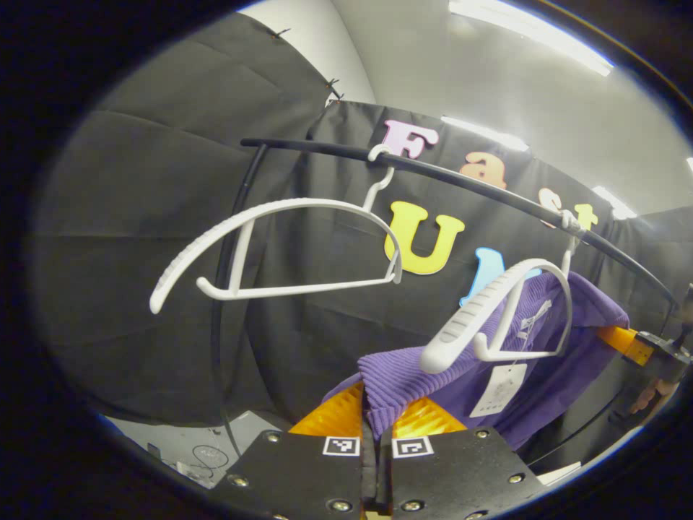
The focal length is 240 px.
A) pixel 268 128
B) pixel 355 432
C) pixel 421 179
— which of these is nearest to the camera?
pixel 355 432

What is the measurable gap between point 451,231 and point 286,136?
2.892 feet

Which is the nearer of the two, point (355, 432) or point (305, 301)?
point (355, 432)

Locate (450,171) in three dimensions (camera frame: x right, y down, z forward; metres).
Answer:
(0.112, -0.112, 0.219)

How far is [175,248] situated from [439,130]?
1.291 metres

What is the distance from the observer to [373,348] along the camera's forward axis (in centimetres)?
84.7

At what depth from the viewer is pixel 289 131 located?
89.0 cm

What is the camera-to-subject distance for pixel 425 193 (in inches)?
36.72

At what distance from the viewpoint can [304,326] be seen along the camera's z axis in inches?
35.04

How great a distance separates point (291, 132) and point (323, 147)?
2.771 ft

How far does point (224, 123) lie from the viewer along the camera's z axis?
60.3 cm

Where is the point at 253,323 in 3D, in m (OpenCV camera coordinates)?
(-0.406, 0.301, 0.898)

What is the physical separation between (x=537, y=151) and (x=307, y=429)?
11.842 feet

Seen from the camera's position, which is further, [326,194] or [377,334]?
[326,194]

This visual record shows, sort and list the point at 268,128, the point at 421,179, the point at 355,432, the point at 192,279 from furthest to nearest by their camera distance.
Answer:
the point at 421,179
the point at 268,128
the point at 192,279
the point at 355,432

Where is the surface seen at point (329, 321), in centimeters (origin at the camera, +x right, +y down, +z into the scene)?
(-7.1, 27.7, 88.4)

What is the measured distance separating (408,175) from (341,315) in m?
0.742

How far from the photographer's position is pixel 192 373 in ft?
2.158

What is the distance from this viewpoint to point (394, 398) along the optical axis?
9.5cm

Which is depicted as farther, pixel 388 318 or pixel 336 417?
pixel 388 318

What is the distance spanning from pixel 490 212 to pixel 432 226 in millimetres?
293

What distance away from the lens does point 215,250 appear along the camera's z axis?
754 millimetres

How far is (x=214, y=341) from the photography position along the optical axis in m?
0.341
